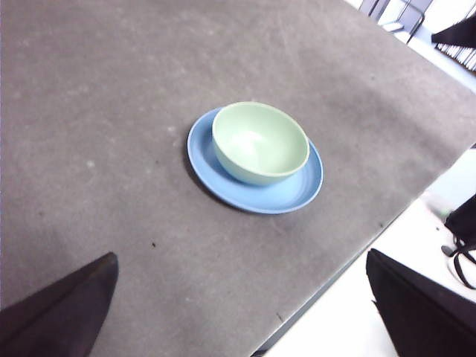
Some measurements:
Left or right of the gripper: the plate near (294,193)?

right

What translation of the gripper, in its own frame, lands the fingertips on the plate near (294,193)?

Right by 7.0 centimeters / down by 11.4 centimeters / forward by 33.1 centimeters

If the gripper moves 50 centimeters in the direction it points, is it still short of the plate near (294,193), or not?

No

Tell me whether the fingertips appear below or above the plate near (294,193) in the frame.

Below

